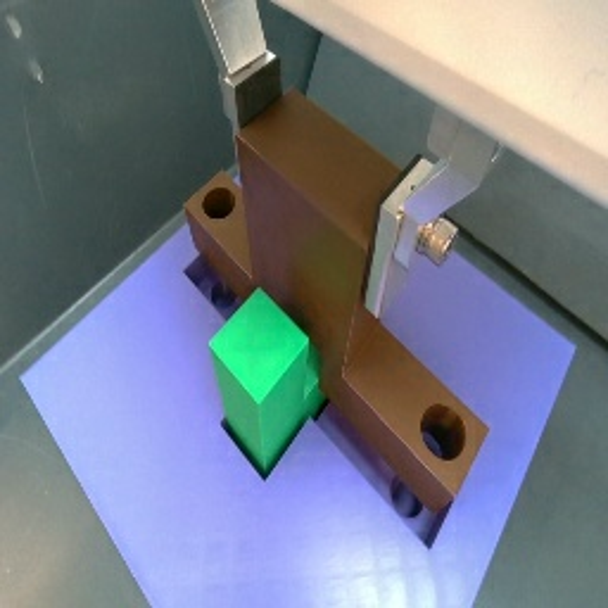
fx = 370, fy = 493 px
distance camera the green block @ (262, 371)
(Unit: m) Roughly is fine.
0.14 meters
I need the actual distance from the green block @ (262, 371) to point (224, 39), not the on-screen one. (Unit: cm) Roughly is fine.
9 centimeters
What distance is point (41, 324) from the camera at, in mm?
274 millimeters
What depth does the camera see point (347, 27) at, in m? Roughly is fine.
0.08 meters
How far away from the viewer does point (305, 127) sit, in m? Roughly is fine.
0.14 meters
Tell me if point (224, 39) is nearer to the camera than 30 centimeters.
yep
